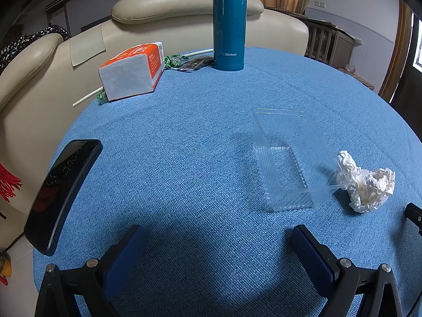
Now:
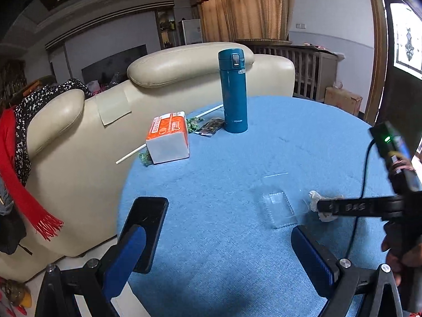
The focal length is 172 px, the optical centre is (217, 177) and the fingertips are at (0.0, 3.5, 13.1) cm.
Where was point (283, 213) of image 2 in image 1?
[289, 183]
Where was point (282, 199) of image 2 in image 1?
[288, 159]
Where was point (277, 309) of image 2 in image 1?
out of view
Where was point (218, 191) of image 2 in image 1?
[177, 133]
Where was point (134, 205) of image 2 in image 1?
[63, 151]
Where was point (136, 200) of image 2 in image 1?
[67, 145]
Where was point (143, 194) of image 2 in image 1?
[80, 137]
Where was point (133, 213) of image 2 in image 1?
[58, 162]
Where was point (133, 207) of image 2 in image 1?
[60, 154]
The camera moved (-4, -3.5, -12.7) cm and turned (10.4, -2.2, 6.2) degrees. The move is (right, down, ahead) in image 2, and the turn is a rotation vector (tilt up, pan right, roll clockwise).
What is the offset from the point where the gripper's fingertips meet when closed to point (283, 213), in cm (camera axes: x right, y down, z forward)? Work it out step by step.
Same point in image 1: (289, 183)
Lens distortion: too large to triangulate
Estimated depth ≈ 26.0 cm
Right of the camera ≈ 10.8 cm
Down from the camera ≈ 5.7 cm
Offset = (right, down, depth) - fingertips = (10.8, 5.7, 26.0) - (0.0, 3.5, 13.1) = (10.8, 2.2, 12.9) cm
Between the fingers? no
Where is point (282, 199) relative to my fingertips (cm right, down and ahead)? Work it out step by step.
Same point in image 1: (288, 159)
Lens distortion: too large to triangulate
Estimated depth ≈ 27.9 cm
Right of the camera ≈ 11.3 cm
Down from the camera ≈ 3.8 cm
Offset = (right, down, depth) - fingertips = (11.3, 3.8, 27.9) - (0.0, 3.5, 13.1) = (11.3, 0.3, 14.8) cm
Between the fingers? no
